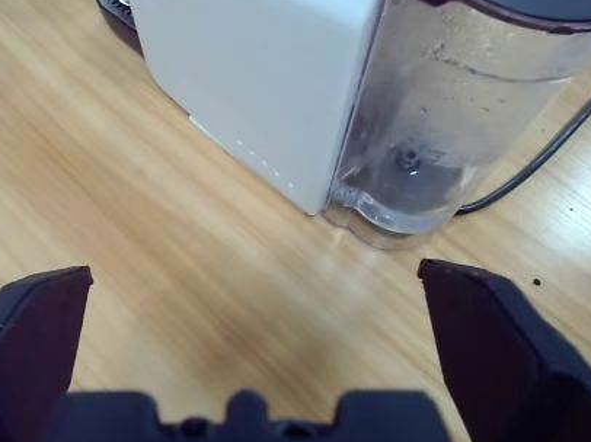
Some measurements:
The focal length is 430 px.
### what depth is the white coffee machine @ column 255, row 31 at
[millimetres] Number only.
219

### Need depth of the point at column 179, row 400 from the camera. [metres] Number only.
0.235

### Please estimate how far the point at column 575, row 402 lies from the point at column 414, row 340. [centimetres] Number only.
20.1

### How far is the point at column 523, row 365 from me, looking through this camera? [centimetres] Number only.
7.9

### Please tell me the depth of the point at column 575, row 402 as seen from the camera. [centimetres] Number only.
7.3

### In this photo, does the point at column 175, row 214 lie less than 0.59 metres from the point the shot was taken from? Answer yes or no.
Yes

